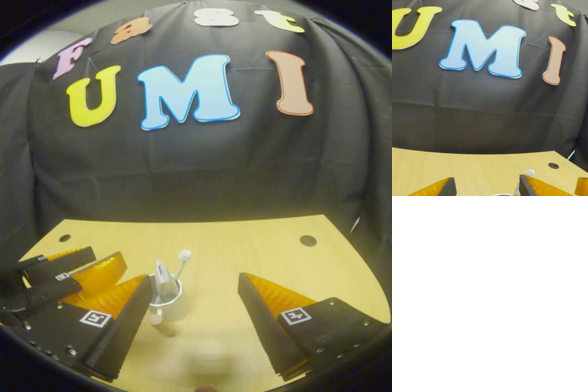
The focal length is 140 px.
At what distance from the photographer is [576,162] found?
751 mm

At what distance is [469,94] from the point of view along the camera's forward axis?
637 mm

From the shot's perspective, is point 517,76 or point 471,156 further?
point 517,76

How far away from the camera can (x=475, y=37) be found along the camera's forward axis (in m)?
0.64

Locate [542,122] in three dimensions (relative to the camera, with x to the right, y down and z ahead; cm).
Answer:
(31.9, 15.8, 75.9)

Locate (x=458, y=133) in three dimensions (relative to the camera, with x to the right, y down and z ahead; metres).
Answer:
(-0.155, 0.196, 0.628)

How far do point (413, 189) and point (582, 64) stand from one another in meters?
1.24

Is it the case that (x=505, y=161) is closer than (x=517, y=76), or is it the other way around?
(x=505, y=161)

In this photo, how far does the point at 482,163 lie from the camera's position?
0.48 m

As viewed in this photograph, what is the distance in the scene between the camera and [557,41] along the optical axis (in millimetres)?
745

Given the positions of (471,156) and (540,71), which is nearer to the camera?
(471,156)

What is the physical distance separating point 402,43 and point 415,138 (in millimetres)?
556

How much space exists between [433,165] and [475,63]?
540 millimetres

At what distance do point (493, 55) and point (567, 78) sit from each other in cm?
52.2

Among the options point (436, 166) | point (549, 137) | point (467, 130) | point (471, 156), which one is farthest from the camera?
point (549, 137)

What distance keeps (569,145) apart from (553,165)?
0.46 meters

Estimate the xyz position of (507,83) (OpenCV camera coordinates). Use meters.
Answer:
(0.092, -0.084, 0.690)

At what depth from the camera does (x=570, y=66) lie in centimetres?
80.1

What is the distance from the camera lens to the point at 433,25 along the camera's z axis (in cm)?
57.1

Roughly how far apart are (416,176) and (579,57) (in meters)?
1.23

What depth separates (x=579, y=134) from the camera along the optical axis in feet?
2.71

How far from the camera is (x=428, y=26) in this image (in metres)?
0.56

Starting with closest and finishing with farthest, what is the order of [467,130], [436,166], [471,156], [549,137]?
[436,166] < [471,156] < [467,130] < [549,137]
